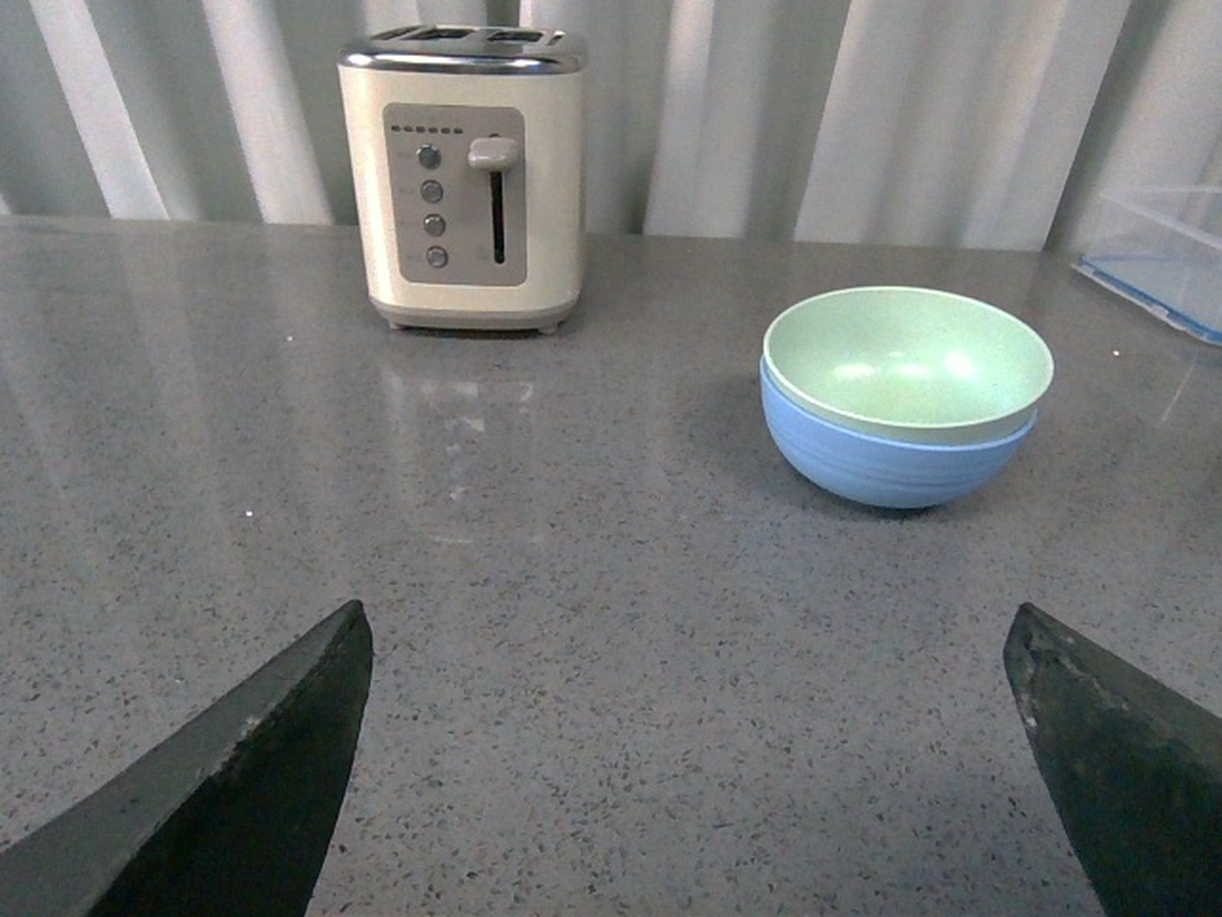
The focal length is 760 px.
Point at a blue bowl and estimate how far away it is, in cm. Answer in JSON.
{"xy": [860, 467], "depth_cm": 35.2}
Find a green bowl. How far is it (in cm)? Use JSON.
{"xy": [909, 363], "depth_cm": 43.9}
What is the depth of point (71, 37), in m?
0.672
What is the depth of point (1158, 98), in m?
0.701
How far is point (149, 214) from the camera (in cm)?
75.9
